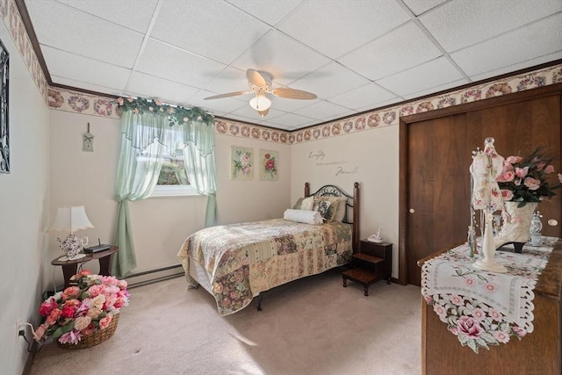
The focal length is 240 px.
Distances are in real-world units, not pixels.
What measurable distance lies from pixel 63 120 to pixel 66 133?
14 centimetres

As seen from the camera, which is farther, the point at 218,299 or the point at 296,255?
the point at 296,255

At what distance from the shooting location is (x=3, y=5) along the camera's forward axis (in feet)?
4.09

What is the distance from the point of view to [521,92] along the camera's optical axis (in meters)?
2.31

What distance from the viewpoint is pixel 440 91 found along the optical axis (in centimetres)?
282

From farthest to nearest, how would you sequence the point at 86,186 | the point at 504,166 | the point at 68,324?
the point at 86,186, the point at 68,324, the point at 504,166

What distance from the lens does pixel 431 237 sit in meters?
3.01

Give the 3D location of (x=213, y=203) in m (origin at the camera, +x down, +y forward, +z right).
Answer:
(0.25, 3.76, -1.07)

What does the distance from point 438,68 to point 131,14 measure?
258cm

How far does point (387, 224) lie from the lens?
3355 millimetres

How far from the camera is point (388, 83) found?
2.59m

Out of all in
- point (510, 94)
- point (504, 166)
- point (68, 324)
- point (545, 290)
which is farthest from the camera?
point (510, 94)

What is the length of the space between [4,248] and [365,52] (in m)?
2.71

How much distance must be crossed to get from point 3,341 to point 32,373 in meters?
0.72

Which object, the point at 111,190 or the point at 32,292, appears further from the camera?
the point at 111,190

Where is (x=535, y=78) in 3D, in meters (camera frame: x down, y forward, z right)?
(-1.04, 2.25, 2.42)

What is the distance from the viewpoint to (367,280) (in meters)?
2.88

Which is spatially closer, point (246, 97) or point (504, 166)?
point (504, 166)

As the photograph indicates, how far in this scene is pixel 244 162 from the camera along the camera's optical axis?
421cm

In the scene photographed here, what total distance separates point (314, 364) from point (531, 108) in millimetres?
3092

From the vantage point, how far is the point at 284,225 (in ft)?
11.1

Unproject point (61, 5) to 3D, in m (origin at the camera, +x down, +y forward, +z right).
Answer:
(-1.14, 1.48, -1.38)

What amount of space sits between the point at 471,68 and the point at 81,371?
13.4 feet
